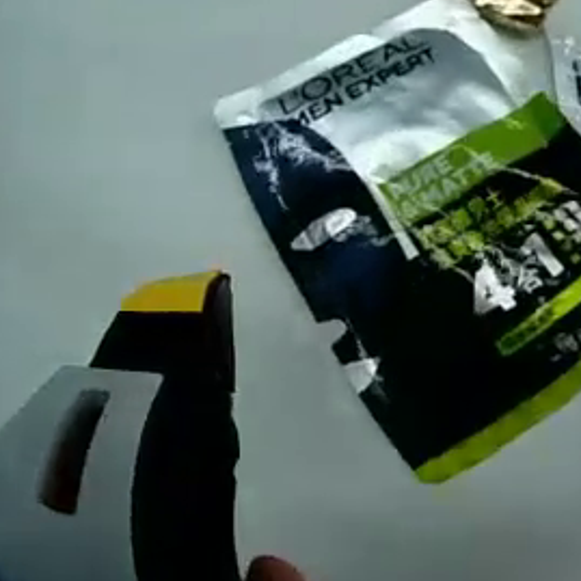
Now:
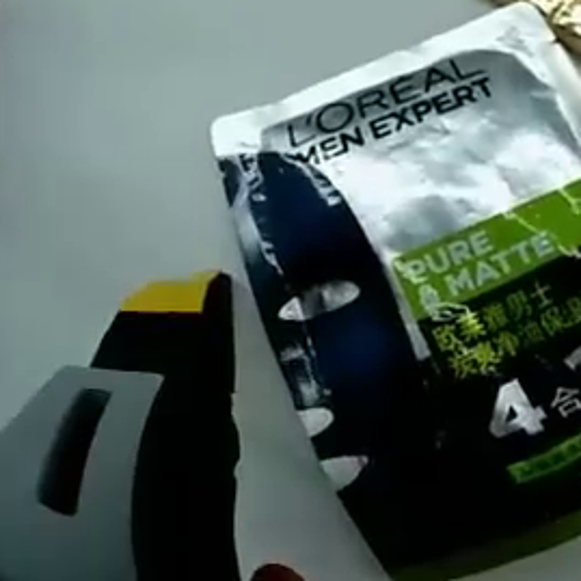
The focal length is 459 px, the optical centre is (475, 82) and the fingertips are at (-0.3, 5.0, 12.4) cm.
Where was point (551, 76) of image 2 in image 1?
[479, 43]
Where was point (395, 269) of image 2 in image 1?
[381, 192]
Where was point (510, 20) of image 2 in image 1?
[443, 5]
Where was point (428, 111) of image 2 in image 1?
[389, 75]
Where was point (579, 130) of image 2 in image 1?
[505, 79]
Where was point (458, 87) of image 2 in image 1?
[409, 56]
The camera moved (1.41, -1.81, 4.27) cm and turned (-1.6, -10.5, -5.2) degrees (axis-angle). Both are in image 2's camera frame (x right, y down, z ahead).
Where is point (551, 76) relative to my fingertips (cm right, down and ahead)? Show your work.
In image 1: (479, 43)
Lens distortion: small
With the camera's turn undone = (479, 43) rotated by (1.6, 10.5, 5.2) degrees = (568, 34)
Shift in y = 34 − 76 = -42 px
Pixels from centre = 34 − 82 = -48 px
Depth = (focal length × move down − pixels from centre × move ahead) ÷ shift = (459 × (-1.81) − (-48) × 4.27) ÷ (-42) = (-830.79 − (-204.96)) ÷ (-42) = -625.83 ÷ (-42) = 14.9 cm
Right of the camera = (x − centre x) × depth ÷ focal length = (551 − 475) × 14.9 ÷ 459 = 2.5 cm
Down from the camera = (y − centre y) × depth ÷ focal length = (76 − 82) × 14.9 ÷ 459 = -0.2 cm
From the fingertips = (right, down, depth) − fingertips = (2.5, -0.2, 14.9) − (-0.3, 5.0, 12.4) = (2.8, -5.2, 2.5) cm
Would the fingertips close on that exact spot? no
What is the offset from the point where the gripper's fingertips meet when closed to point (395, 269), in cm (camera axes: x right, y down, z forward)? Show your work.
In image 1: (381, 192)
Lens distortion: too large to triangulate
Depth by eye ≈ 11.4 cm
Right of the camera ≈ -2.1 cm
Down from the camera ≈ 5.0 cm
From the fingertips = (right, down, depth) − fingertips = (-2.1, 5.0, 11.4) − (-0.3, 5.0, 12.4) = (-1.8, 0.0, -1.0) cm
Would the fingertips close on that exact spot? yes
